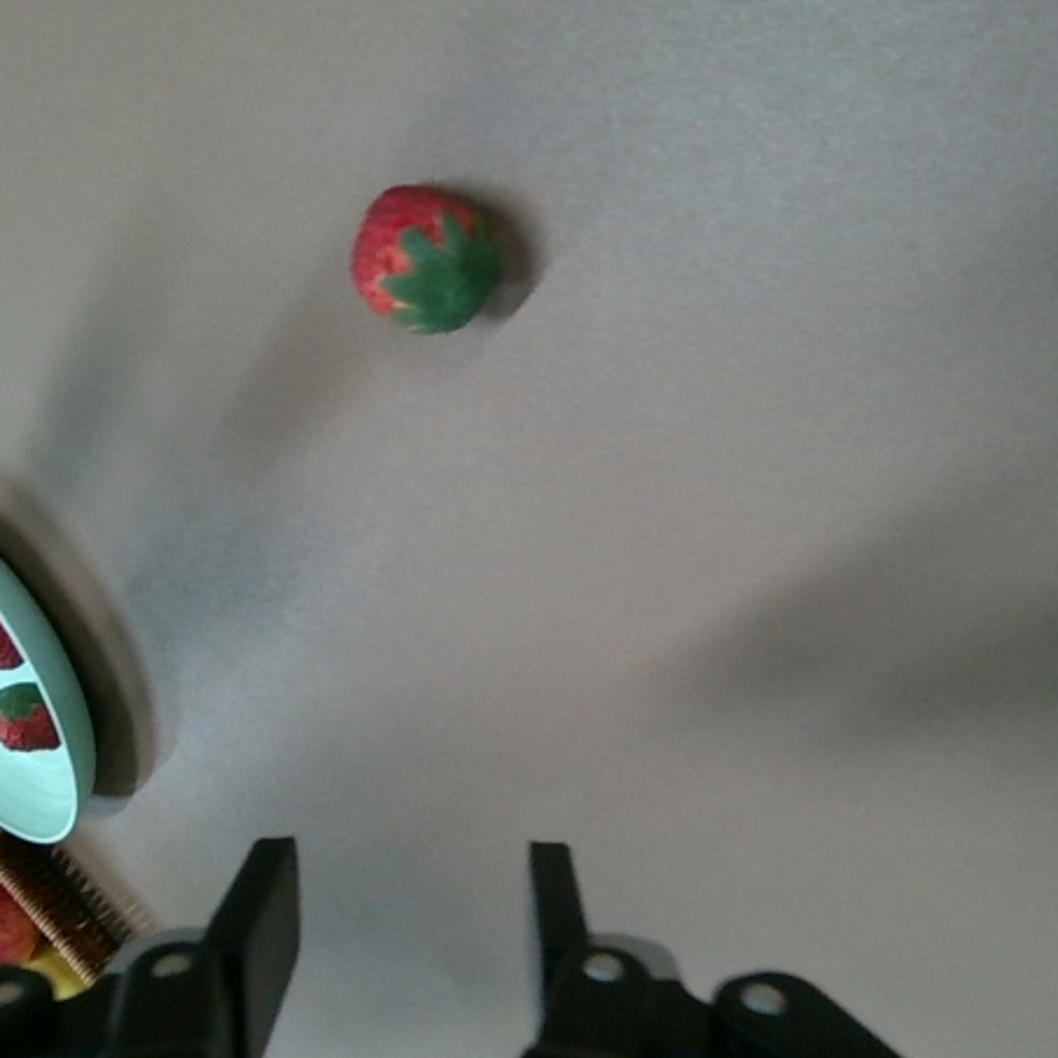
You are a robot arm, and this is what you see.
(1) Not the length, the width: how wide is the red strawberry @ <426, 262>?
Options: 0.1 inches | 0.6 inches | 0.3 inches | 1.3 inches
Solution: 1.3 inches
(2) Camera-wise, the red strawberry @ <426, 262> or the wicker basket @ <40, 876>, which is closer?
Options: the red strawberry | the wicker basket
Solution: the red strawberry
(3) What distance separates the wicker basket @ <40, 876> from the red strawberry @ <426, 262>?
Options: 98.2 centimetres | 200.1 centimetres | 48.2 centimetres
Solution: 48.2 centimetres
